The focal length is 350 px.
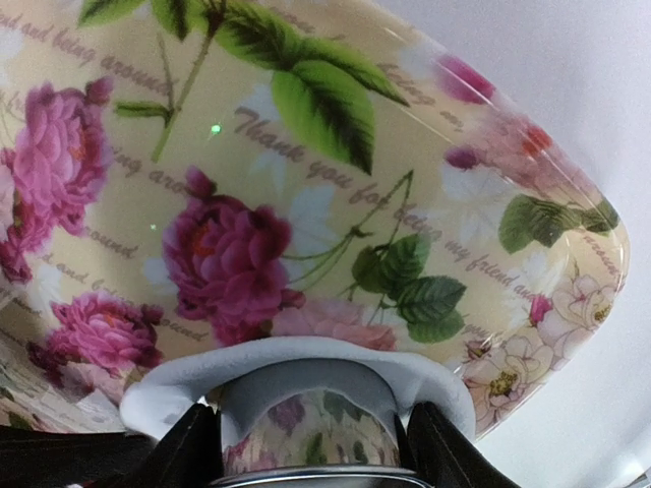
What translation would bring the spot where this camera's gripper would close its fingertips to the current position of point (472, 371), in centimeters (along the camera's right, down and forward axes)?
(4.5, -1.2, 0.2)

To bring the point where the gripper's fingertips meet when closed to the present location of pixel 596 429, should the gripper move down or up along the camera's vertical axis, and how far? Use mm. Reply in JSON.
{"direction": "down", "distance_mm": 57}

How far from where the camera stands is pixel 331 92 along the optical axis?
0.200 ft

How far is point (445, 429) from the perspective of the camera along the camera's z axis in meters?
0.069

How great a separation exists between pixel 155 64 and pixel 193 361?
7.4cm

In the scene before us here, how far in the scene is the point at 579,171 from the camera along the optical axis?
69 mm

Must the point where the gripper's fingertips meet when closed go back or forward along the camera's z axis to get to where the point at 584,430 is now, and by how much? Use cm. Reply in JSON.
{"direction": "forward", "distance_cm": 4.3}

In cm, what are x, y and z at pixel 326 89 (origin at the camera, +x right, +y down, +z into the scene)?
(0.1, -2.9, 6.1)

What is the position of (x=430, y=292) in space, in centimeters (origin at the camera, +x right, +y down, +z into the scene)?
(2.7, 1.2, 8.2)

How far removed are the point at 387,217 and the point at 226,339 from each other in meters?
0.050

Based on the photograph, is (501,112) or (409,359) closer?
(501,112)

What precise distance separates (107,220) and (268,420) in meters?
0.058

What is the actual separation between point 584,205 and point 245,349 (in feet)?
0.311

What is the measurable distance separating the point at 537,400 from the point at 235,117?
0.144 meters

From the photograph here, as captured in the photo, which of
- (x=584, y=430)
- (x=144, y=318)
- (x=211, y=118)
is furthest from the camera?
(x=584, y=430)

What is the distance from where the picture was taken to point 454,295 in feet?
0.270

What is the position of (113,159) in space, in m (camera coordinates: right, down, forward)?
(-0.043, -0.018, 0.063)

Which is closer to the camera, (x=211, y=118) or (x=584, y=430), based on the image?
(x=211, y=118)

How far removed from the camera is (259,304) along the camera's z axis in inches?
3.18

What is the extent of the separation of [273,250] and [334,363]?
33mm

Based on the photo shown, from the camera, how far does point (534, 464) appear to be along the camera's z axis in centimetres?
14.8

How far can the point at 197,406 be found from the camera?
3.23 inches

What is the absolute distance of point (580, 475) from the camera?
0.583 ft

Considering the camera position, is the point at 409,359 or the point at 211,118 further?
the point at 409,359

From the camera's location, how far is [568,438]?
0.138m

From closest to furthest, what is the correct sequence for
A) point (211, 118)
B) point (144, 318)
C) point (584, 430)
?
1. point (211, 118)
2. point (144, 318)
3. point (584, 430)

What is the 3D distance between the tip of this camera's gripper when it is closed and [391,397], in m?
0.023
